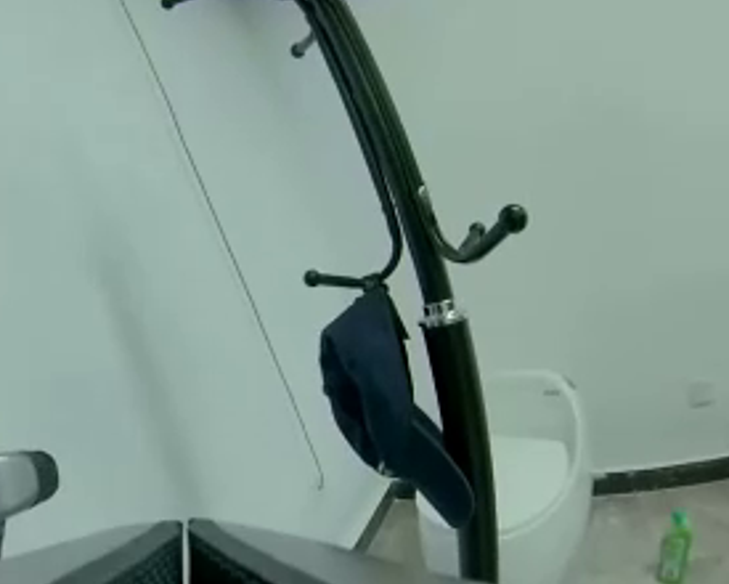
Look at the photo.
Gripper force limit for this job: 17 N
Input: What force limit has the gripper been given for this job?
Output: 17 N
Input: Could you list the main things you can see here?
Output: Coat rack, cap, white toilet, green bottle, wall
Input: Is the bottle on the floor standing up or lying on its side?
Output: It is standing upright.
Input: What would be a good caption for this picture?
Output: A dark blue cap hangs from a black coat rack in a pale-walled room.
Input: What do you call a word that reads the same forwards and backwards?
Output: A word that reads the same in both directions is called a palindrome.
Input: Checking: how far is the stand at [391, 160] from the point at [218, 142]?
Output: Estimated: 0.90 m.
